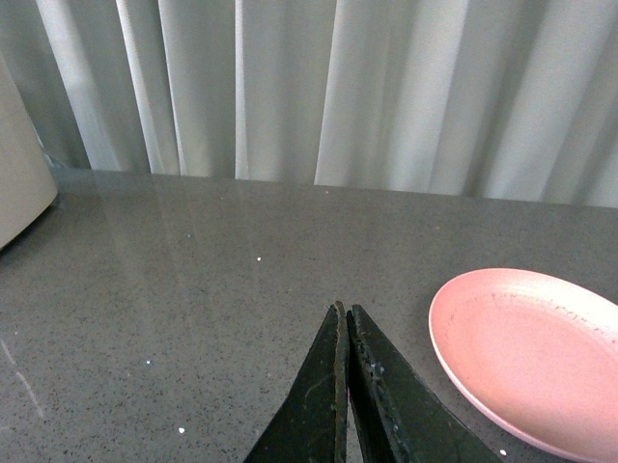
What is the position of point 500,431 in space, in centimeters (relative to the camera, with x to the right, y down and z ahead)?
(16.0, 16.2, 31.8)

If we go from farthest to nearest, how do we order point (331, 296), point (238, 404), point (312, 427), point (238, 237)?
1. point (238, 237)
2. point (331, 296)
3. point (238, 404)
4. point (312, 427)

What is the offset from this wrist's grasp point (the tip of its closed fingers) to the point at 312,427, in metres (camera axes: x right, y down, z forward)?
(-0.008, 0.009, -0.042)

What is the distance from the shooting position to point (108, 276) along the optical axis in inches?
19.35

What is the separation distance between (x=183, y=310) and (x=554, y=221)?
57.8 centimetres

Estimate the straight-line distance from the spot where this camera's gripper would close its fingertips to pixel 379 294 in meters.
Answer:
0.371

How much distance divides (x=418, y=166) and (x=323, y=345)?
631 millimetres

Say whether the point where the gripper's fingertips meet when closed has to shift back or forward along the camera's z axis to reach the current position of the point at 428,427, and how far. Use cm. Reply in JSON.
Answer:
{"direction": "back", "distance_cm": 4.2}

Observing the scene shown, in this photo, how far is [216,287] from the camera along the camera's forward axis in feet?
1.548

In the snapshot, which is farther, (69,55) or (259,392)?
(69,55)

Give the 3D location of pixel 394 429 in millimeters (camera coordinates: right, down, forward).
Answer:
(14, 31, 61)

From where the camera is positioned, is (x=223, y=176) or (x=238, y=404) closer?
(x=238, y=404)

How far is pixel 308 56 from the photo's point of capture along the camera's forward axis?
2.014ft

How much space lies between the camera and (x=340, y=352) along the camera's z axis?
0.257ft

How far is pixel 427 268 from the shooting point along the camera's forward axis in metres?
0.505

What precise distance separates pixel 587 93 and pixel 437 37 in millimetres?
242

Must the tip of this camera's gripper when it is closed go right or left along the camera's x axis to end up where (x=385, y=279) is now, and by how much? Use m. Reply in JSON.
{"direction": "right", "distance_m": 0.089}

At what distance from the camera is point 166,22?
574 millimetres

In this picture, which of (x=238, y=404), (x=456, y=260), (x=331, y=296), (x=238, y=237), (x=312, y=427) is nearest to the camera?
(x=312, y=427)

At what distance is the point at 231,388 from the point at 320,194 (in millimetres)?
418

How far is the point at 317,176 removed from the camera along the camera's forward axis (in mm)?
709

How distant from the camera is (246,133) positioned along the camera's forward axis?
669 millimetres

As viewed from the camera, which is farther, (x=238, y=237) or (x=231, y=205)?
(x=231, y=205)

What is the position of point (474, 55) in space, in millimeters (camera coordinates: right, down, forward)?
(243, -266, 559)

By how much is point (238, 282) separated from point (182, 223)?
0.184m

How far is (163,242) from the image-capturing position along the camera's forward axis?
55.7 centimetres

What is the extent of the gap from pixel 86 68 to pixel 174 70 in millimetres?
162
